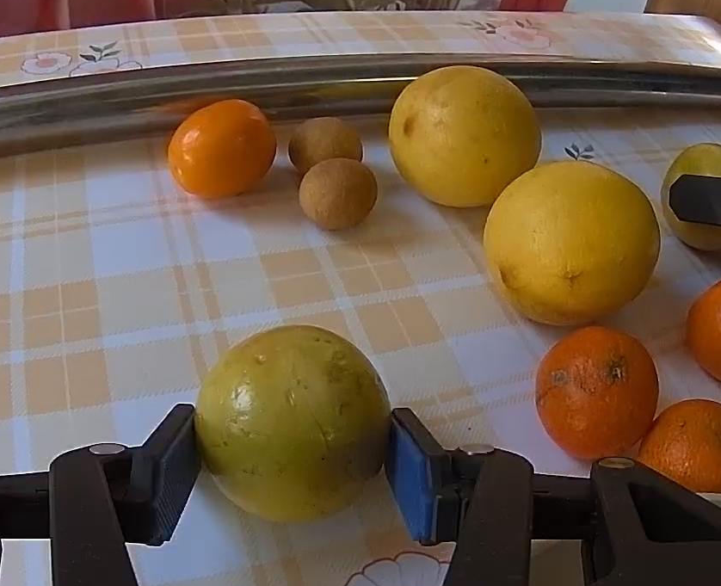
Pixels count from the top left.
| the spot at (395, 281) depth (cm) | 22.3 |
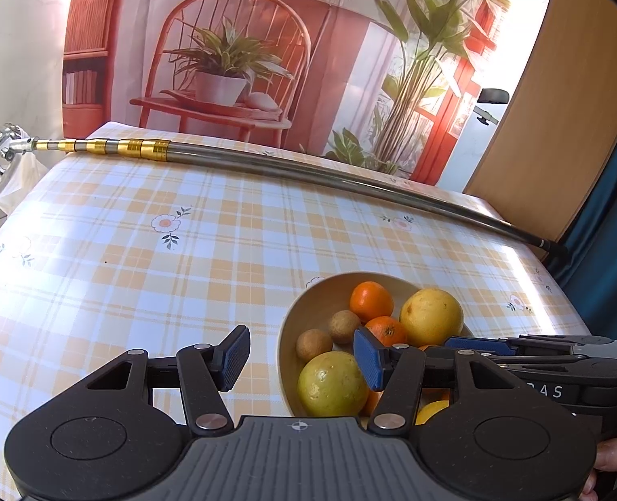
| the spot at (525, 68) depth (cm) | 52.5 |
